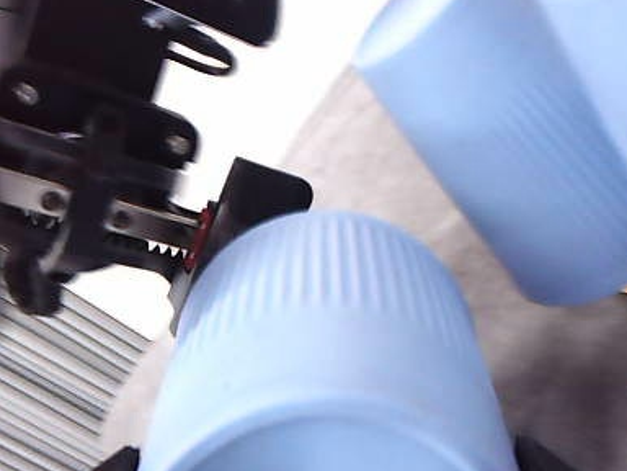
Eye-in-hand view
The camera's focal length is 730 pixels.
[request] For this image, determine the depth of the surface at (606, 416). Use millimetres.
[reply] 266mm
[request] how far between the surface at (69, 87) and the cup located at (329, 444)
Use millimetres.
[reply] 162mm
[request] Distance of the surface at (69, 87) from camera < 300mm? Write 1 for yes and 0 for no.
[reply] 1
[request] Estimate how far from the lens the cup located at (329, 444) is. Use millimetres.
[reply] 88mm
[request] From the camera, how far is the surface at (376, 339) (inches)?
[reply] 3.9in
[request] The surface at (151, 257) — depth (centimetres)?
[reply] 23.9cm
